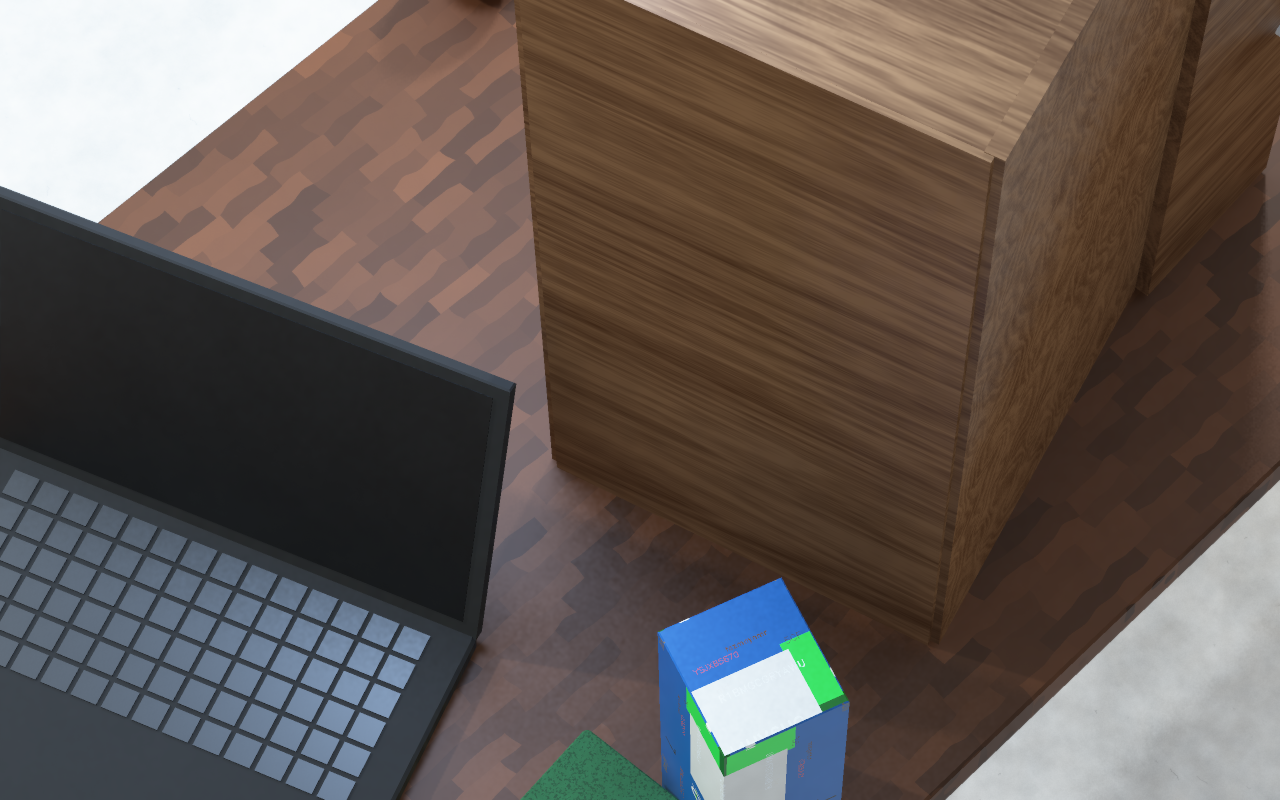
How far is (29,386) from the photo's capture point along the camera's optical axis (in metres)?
2.02

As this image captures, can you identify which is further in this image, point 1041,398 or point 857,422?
point 1041,398

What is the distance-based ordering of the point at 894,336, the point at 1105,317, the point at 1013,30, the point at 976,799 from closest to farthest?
the point at 1013,30, the point at 894,336, the point at 1105,317, the point at 976,799

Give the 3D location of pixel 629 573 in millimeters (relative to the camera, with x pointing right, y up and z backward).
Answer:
(-6, -98, -2033)

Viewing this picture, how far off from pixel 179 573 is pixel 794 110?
1.891ft

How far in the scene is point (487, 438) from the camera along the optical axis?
1902mm

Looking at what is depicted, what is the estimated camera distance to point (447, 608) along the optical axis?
6.548ft

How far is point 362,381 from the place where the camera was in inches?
75.28

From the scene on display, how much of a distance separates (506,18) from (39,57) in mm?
1038

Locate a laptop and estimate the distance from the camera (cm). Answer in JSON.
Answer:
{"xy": [225, 529], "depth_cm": 203.0}

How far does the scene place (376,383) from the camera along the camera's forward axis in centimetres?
190.9

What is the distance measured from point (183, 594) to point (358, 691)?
11.7 cm

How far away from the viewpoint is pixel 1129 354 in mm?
2094

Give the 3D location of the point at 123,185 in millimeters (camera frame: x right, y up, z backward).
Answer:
(-443, 184, -3086)

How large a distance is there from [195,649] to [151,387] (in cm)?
14.9

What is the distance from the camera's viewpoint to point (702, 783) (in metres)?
1.84

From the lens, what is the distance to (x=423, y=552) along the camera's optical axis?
1.98 meters

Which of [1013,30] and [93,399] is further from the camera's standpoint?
[93,399]
